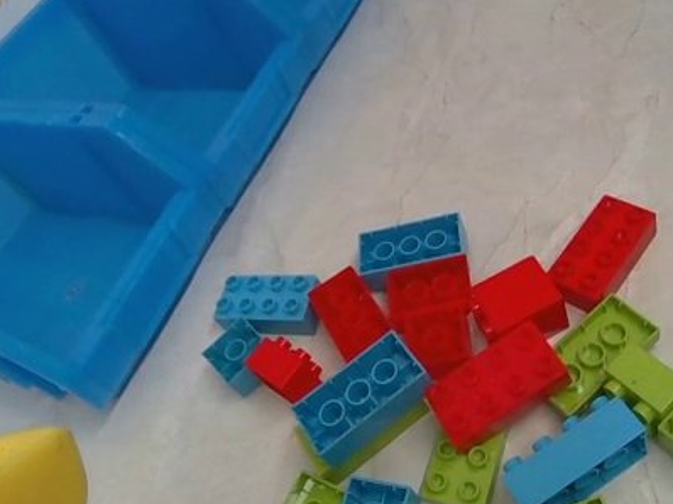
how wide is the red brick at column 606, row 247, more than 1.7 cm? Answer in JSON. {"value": true}
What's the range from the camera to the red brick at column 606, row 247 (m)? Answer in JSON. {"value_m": 0.357}
